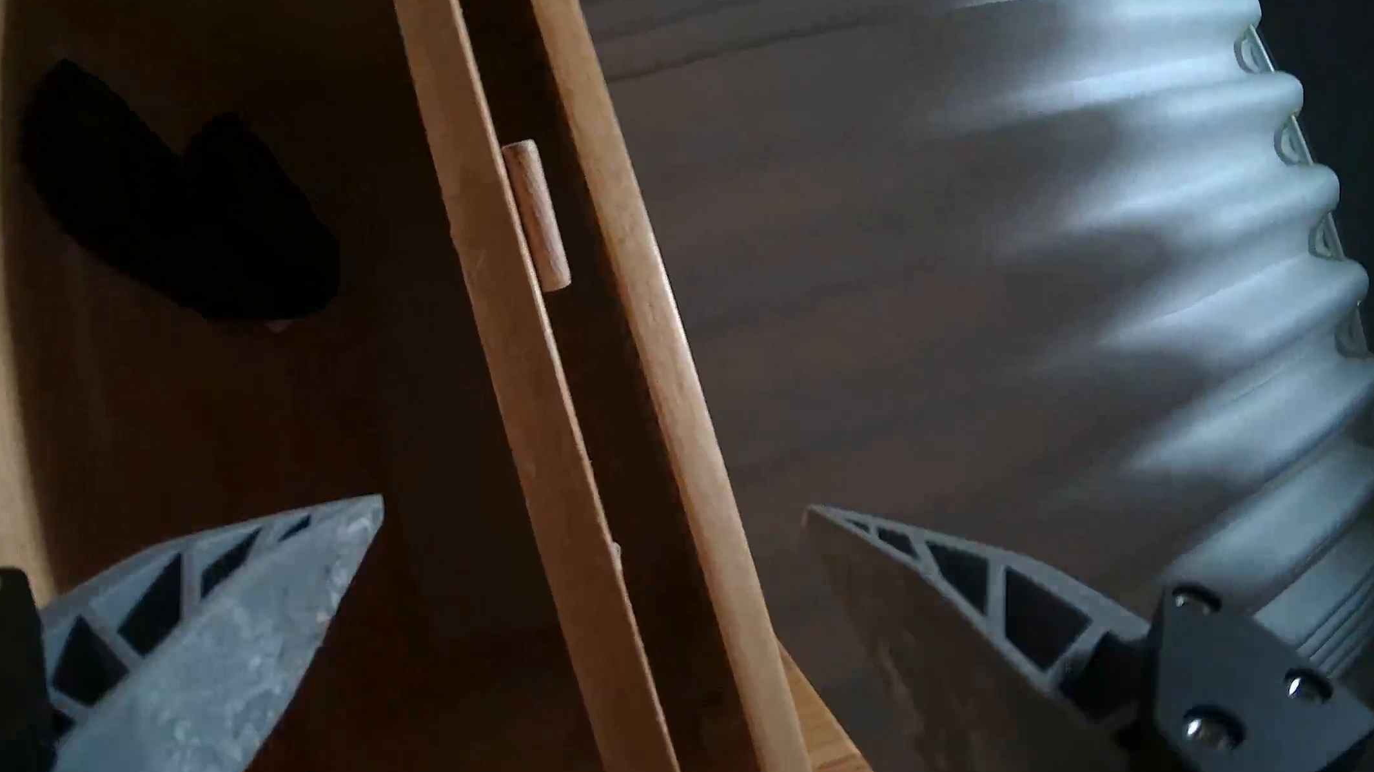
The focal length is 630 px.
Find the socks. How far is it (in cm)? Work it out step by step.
Position in the image: (182, 207)
Endpoints: (22, 109), (340, 283)
Size in the image = sqrt((340 - 22)^2 + (283 - 109)^2) = 362 px
Real size ≈ 15.1 cm
Depth = focal length * real size / size in the image = 630 * 15.1 / 362 = 26.3 cm
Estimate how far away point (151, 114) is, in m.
0.275
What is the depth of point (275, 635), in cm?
7.9
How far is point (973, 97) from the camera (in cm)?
109.6
